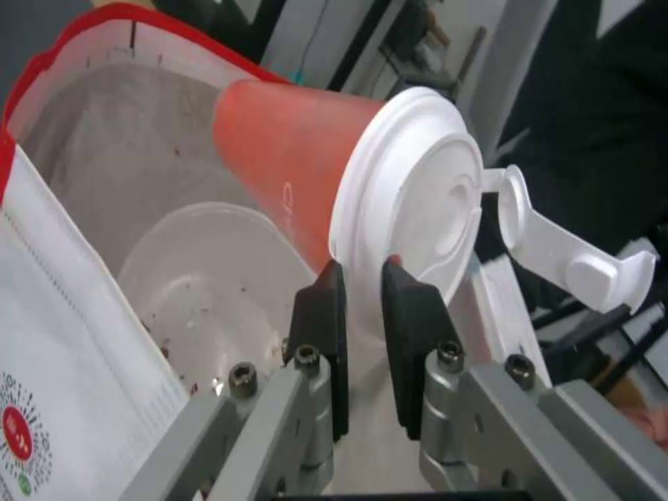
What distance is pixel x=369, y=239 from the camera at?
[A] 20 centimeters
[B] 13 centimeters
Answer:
B
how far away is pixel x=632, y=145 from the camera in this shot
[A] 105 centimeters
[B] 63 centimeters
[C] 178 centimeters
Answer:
B
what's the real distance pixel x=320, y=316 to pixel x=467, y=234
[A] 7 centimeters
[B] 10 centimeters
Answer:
B
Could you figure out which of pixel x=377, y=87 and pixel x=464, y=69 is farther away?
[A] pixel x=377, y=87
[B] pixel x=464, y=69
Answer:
B
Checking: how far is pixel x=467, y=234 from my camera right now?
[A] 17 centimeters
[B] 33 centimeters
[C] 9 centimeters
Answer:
A
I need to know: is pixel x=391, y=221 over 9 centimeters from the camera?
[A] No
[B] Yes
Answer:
B
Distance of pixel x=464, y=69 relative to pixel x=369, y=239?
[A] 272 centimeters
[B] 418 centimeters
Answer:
A
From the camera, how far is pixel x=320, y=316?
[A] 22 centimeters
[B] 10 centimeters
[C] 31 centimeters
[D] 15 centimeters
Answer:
B
